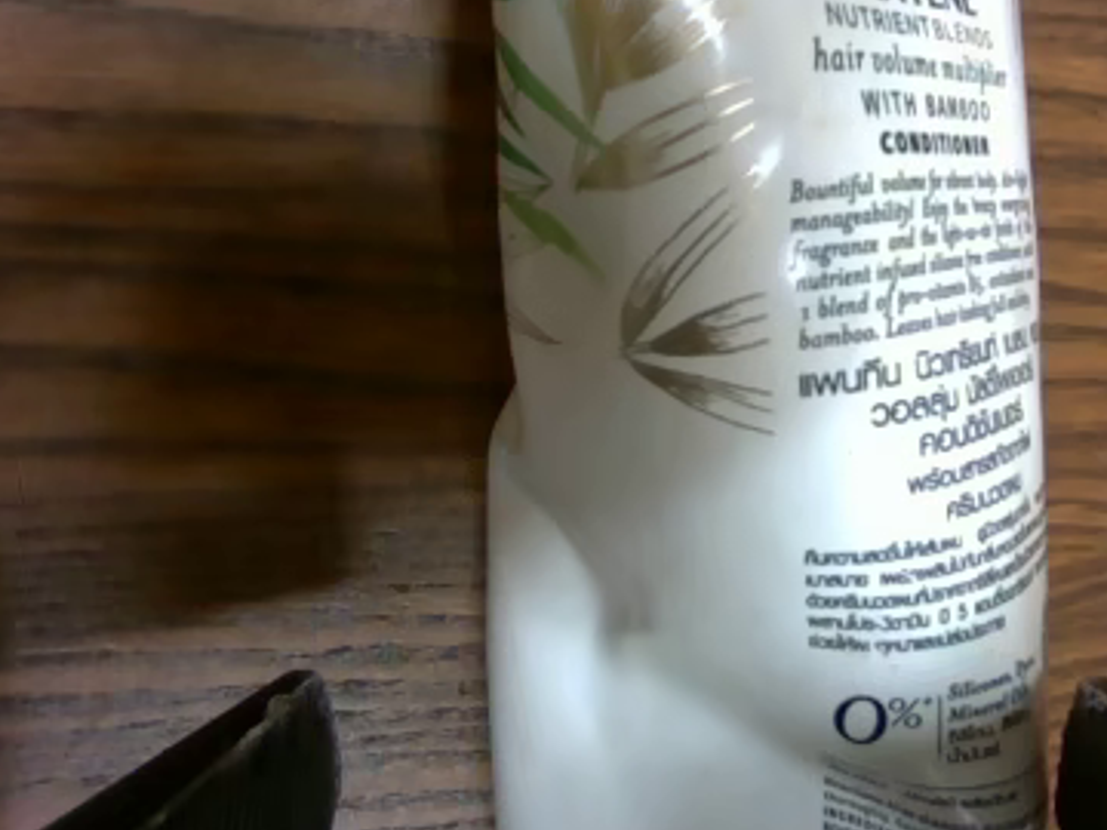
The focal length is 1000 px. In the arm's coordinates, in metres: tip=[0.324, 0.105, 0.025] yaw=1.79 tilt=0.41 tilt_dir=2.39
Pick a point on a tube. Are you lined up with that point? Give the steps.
Tube: at (770, 465)
Spot straight below the gripper: (693, 730)
Gap right in the picture ≈ 0.003 m
Gap up in the picture ≈ 0.029 m
Picture right, in the arm's axes = (cos(yaw), sin(yaw)) = (cos(1.79), sin(1.79)) = (-0.217, 0.976)
Picture up, in the arm's axes = (-sin(yaw), cos(yaw)) = (-0.976, -0.217)
Move = gap right * picture right + gap up * picture up = 0.003 * (-0.217, 0.976) + 0.029 * (-0.976, -0.217) = (-0.029, -0.003) m
New position = tip + move = (0.324, 0.105) + (-0.029, -0.003) = (0.295, 0.102) m
Distance to move = sqrt((-0.029)^2 + (-0.003)^2) = 0.029 m
Lined up (within 0.02 m)? 0.029 >= 0.02, so no
